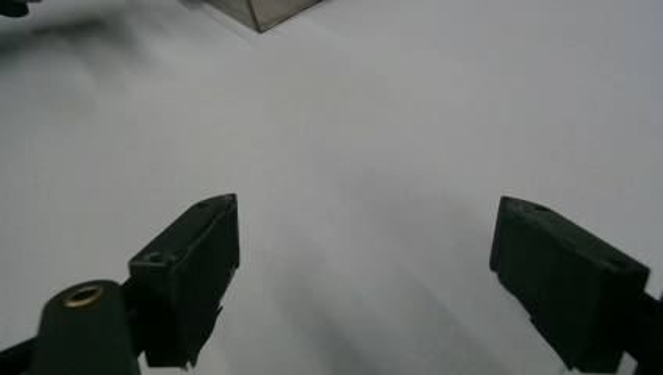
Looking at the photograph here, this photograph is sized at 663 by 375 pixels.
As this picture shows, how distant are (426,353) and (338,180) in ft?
0.275

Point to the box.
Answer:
[261, 13]

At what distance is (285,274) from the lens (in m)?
0.138

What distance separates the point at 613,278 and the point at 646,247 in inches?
3.72

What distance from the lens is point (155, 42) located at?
28.6cm

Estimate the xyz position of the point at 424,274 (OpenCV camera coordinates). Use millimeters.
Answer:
(36, 34, 131)

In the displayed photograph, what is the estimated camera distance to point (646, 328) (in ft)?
0.192

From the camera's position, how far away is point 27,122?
0.234 metres

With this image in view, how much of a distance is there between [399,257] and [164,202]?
4.67 inches

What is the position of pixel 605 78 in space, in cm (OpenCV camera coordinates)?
(15.2, -6.0, 18.7)

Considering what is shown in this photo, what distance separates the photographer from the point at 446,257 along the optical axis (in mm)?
134

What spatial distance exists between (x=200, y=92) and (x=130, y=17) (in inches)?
6.91

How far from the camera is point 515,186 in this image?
15.0cm

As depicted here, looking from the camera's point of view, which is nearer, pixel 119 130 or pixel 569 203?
pixel 569 203

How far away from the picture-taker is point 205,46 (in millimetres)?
271

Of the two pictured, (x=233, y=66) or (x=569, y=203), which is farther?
(x=233, y=66)

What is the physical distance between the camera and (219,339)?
0.411 feet

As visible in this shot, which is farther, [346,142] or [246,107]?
[246,107]
